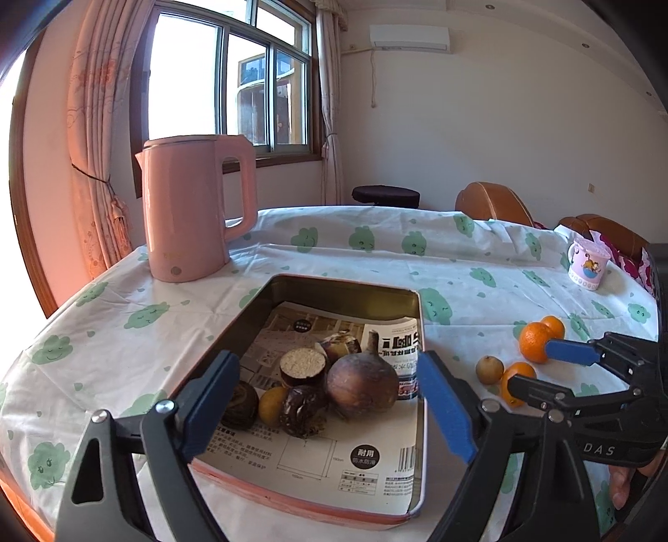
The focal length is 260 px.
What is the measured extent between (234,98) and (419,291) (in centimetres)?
164.4

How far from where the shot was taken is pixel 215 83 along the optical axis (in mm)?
1012

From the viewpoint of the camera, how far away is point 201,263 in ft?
1.140

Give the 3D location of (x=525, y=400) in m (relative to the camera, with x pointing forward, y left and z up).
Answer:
(0.122, -0.135, -0.079)

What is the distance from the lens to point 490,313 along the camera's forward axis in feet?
0.884

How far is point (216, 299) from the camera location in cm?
30.0

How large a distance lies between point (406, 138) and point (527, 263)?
87.50 inches

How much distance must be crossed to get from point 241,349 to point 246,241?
0.894 ft

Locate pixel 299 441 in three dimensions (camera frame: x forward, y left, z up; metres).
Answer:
(0.149, 0.018, -0.105)

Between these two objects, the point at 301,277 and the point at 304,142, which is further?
the point at 304,142

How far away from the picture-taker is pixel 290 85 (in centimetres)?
169.9

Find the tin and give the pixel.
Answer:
(300, 504)

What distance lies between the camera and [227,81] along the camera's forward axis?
1.097 meters

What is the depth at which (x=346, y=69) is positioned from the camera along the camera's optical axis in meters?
1.912

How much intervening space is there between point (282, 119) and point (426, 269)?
196.2 centimetres

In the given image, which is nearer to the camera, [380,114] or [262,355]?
[262,355]

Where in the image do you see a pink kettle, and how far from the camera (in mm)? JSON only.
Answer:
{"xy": [196, 213], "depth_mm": 321}

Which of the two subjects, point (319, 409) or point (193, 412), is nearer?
point (193, 412)

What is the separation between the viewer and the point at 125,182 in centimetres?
70.5
